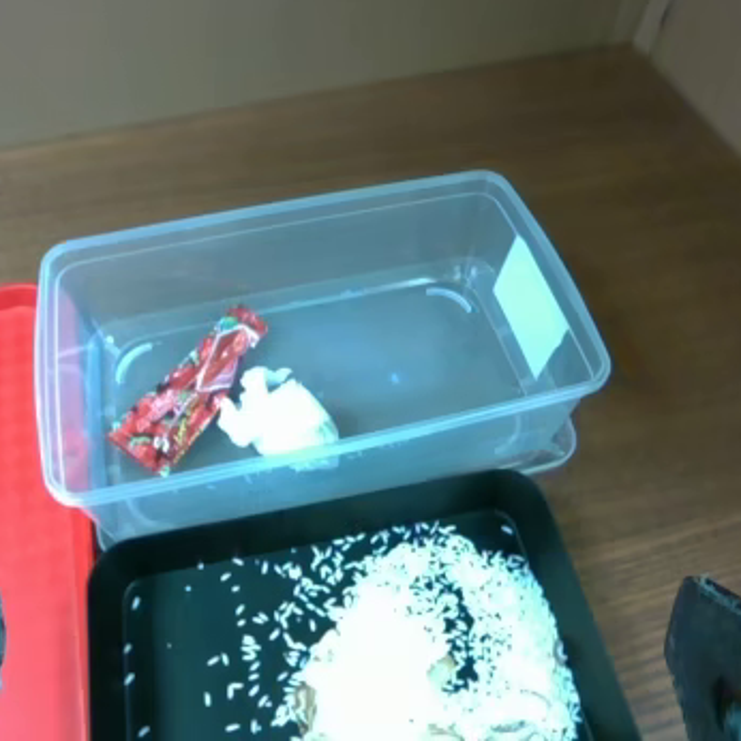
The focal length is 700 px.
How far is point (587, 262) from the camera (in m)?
0.572
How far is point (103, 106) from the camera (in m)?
0.645
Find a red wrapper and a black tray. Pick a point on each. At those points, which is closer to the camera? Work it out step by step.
Red wrapper: at (165, 420), depth: about 46.1 cm
Black tray: at (157, 641), depth: about 39.9 cm
Compare the depths: 39.9 < 46.1
Answer: black tray
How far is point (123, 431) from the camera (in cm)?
45.9
